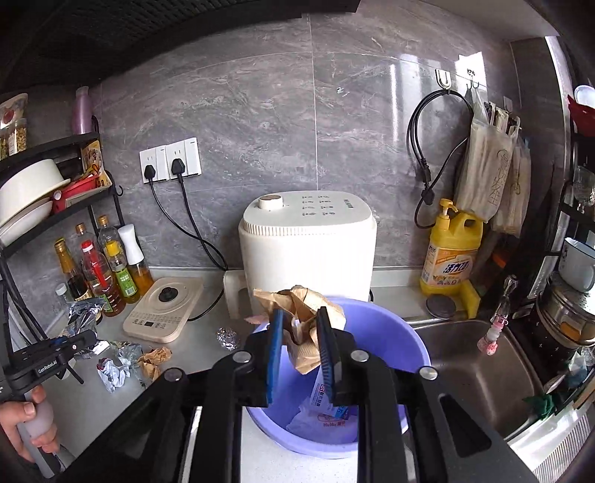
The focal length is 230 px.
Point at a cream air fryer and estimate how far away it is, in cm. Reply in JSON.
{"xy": [315, 240], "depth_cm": 27.1}
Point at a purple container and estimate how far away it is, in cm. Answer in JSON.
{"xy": [381, 333], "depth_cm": 26.3}
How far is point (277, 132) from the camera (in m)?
0.42
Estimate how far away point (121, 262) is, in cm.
47.7
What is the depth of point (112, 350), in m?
0.36
